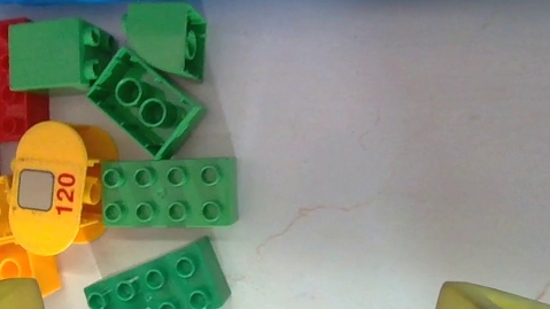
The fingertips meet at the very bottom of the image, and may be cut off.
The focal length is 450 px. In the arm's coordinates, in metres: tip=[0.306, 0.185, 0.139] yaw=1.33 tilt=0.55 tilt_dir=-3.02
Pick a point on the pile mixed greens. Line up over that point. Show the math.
Pile mixed greens: at (168, 191)
Spot straight below the gripper: (294, 223)
Gap right in the image ≈ -0.057 m
Gap up in the image ≈ 0.016 m
Image right, in the arm's axes = (cos(yaw), sin(yaw)) = (cos(1.33), sin(1.33)) = (0.238, 0.971)
Image up, in the arm's axes = (-sin(yaw), cos(yaw)) = (-0.971, 0.238)
Move = gap right * image right + gap up * image up = -0.057 * (0.238, 0.971) + 0.016 * (-0.971, 0.238) = (-0.029, -0.052) m
New position = tip + move = (0.306, 0.185) + (-0.029, -0.052) = (0.277, 0.133) m
Distance to move = sqrt((-0.029)^2 + (-0.052)^2) = 0.060 m
Already lined up (within 0.02 m)? 0.060 >= 0.02, so no
